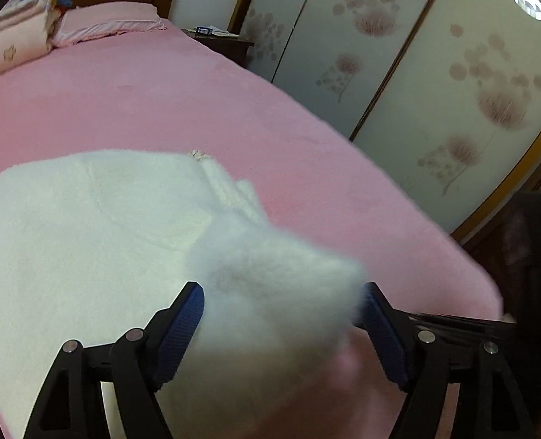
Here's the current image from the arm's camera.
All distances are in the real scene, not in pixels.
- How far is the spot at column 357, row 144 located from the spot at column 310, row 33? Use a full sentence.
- The distance separating the spot at column 357, row 144 and the spot at column 310, row 33 is roughly 72.6 centimeters.
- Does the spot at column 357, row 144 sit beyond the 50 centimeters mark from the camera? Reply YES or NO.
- YES.
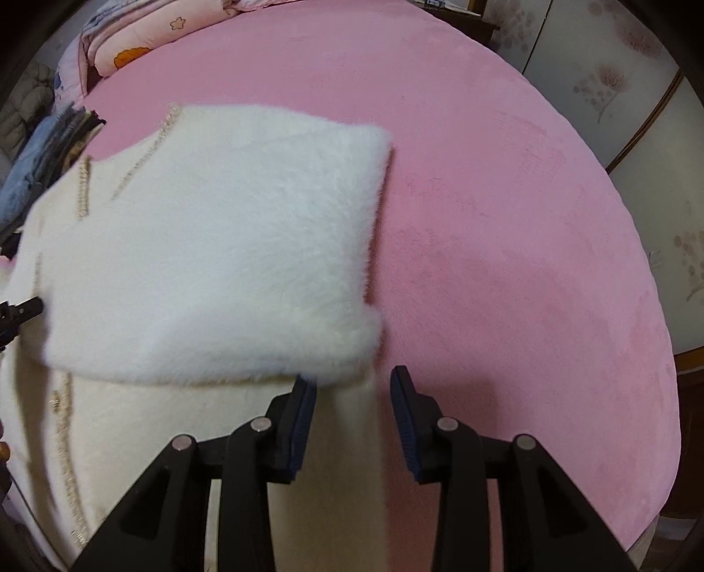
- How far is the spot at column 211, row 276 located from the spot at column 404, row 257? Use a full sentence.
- The distance separating the spot at column 211, row 276 and the spot at column 404, row 257 is roughly 11.4 centimeters.
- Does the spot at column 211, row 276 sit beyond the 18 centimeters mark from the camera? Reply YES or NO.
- NO.
